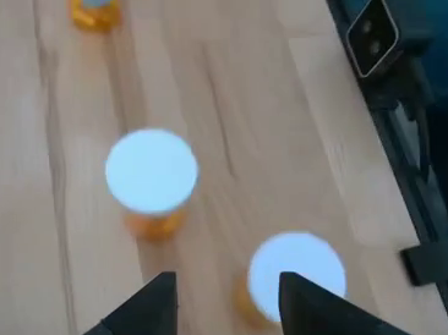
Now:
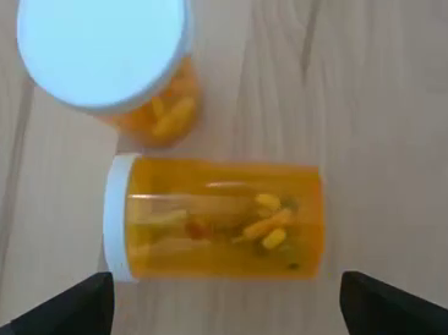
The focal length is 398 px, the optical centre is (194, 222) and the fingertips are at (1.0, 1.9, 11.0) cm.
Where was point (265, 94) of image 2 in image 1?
[218, 200]
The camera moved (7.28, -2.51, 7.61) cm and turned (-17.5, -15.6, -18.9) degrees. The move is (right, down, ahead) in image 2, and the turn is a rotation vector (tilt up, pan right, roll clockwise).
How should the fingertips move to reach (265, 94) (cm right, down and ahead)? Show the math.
In image 1: (218, 200)
Lens distortion: small
Without the rotation = (218, 200) rotated by (17.5, 15.6, 18.9) degrees = (364, 98)
Parallax in x = 364 - 265 = 99 px
Pixels from centre = 364 - 194 = 170 px
Depth = (focal length * move right - pixels from centre * move ahead) / parallax = (398 * 7.28 - 170 * 7.61) / 99 = (2897.44 - 1293.7) / 99 = 1603.74 / 99 = 16.2 cm
Right of the camera = (x - centre x) * depth / focal length = (265 - 194) * 16.2 / 398 = 2.9 cm
Down from the camera = (y - centre y) * depth / focal length = (94 - 222) * 16.2 / 398 = -5.2 cm
From the fingertips = (right, down, depth) - fingertips = (2.9, -5.2, 16.2) - (1.0, 1.9, 11.0) = (1.9, -7.1, 5.2) cm
Between the fingers? no
